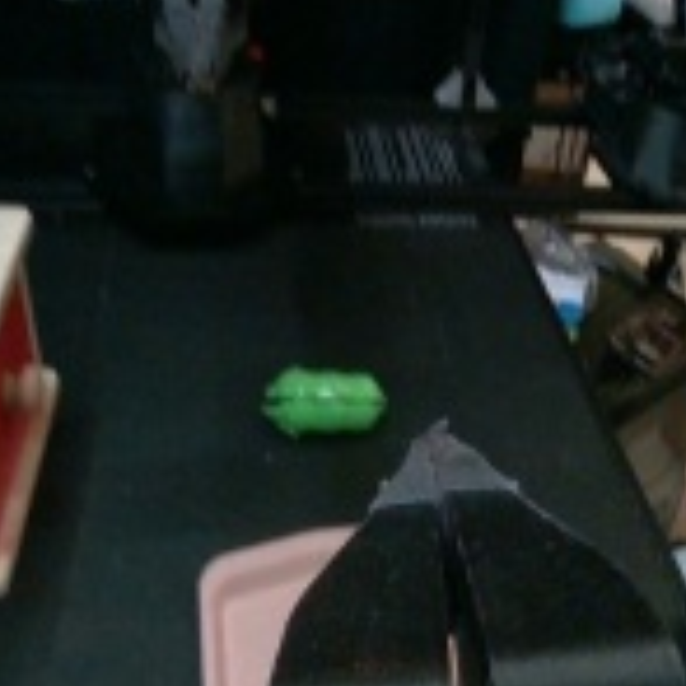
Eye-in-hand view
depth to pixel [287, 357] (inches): 23.8
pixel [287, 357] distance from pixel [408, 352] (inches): 4.0
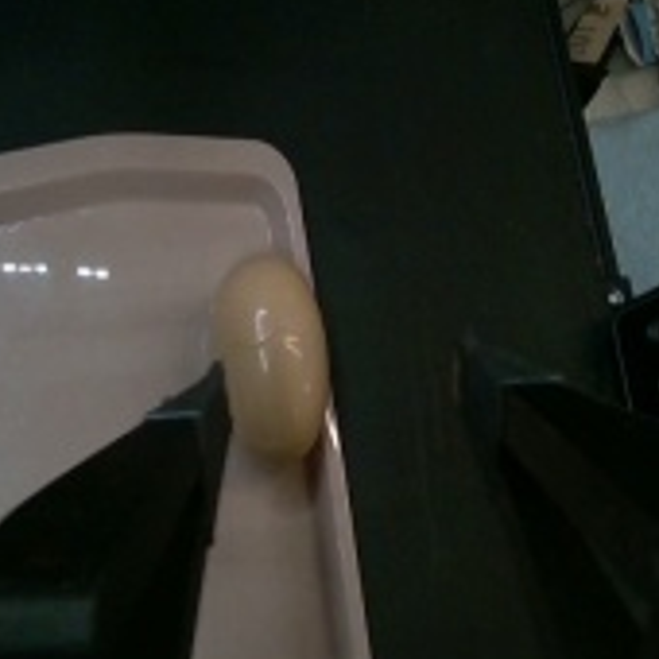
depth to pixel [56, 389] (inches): 9.5
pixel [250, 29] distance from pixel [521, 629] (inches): 9.9
